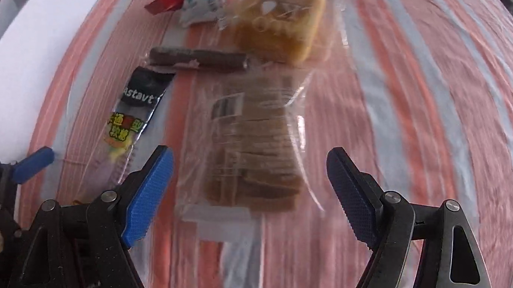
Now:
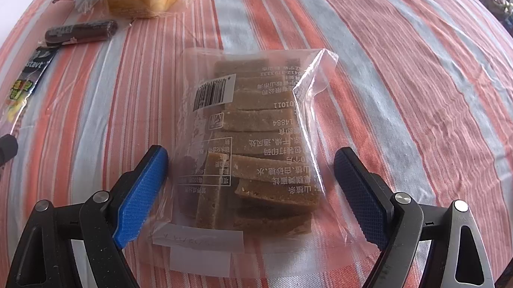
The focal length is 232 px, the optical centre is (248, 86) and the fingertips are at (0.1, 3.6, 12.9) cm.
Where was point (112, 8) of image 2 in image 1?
[247, 45]
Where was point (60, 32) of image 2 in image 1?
[174, 51]
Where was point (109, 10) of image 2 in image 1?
[234, 41]
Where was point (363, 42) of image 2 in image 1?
[463, 122]
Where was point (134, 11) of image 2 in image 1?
[272, 54]
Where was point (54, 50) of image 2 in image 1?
[165, 77]
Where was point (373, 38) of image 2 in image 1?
[470, 118]
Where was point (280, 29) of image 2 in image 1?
[411, 103]
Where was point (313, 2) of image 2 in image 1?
[430, 70]
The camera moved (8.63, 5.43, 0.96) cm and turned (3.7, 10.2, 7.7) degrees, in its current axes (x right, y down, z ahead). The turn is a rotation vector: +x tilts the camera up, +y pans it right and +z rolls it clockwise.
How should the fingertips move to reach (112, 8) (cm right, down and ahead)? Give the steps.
Match in image 1: (247, 45)
Lens distortion: too large to triangulate
Depth ≈ 18.0 cm
Right of the camera ≈ -12.5 cm
Down from the camera ≈ -7.3 cm
From the fingertips = (right, down, depth) - fingertips = (-12.5, -7.3, 18.0) - (0.1, 3.6, 12.9) = (-12.6, -10.9, 5.1) cm
If I closed now, would that point be between the fingertips? no
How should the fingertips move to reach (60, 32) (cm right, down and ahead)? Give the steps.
Match in image 1: (174, 51)
Lens distortion: too large to triangulate
Depth ≈ 16.8 cm
Right of the camera ≈ -18.4 cm
Down from the camera ≈ -5.3 cm
From the fingertips = (right, down, depth) - fingertips = (-18.4, -5.3, 16.8) - (0.1, 3.6, 12.9) = (-18.5, -8.9, 3.9) cm
If I closed now, would that point be between the fingertips? no
